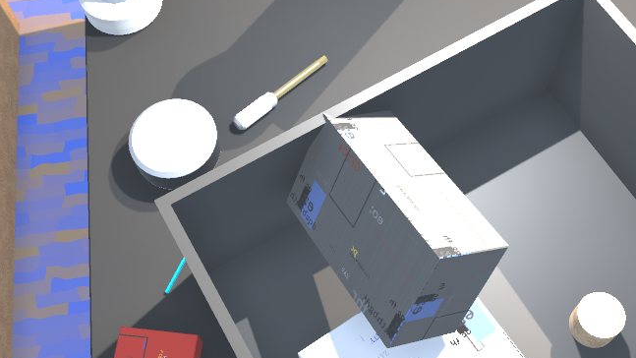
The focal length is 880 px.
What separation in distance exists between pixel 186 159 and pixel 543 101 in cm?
35.4

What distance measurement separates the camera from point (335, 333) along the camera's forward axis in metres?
0.697

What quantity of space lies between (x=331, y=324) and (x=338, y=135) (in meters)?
0.200

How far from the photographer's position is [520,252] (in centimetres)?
80.9

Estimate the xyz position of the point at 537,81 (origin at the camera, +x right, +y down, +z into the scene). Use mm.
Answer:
(211, -94, 848)

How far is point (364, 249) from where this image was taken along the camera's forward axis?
658mm

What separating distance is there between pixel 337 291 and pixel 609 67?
0.308 meters

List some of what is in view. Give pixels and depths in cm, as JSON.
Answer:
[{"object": "screwdriver", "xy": [271, 98], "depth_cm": 87.3}, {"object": "cylinder", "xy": [597, 320], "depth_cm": 74.6}, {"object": "can", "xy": [174, 143], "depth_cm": 83.6}, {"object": "box", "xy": [393, 227], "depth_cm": 62.8}]

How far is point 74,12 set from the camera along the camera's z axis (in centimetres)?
190.3

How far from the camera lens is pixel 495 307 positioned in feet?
2.589

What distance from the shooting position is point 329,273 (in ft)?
2.654

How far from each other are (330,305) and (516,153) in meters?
0.233

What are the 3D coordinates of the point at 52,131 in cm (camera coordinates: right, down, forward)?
(-53.8, -9.7, 178.3)

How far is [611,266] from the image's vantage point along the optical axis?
80.0cm

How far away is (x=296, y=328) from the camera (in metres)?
0.789
